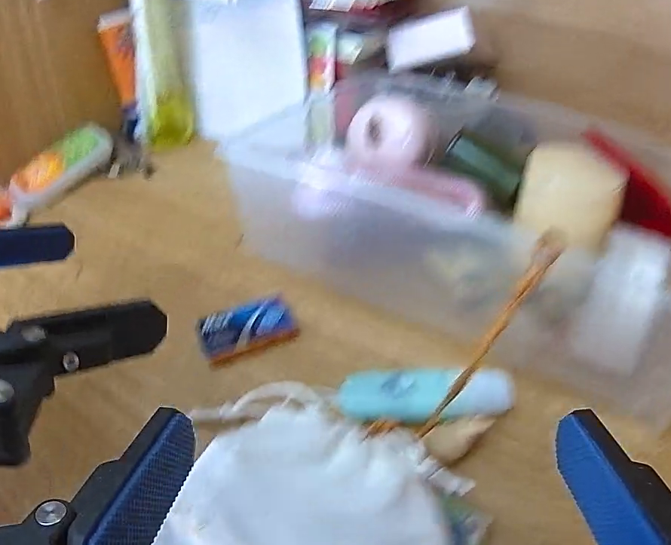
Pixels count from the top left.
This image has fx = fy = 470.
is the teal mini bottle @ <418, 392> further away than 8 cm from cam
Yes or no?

Yes

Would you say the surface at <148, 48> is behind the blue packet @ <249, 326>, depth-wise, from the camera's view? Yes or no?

Yes

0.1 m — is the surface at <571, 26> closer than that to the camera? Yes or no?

No

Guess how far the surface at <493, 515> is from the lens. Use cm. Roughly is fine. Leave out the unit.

15

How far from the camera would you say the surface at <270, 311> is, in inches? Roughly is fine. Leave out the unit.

9

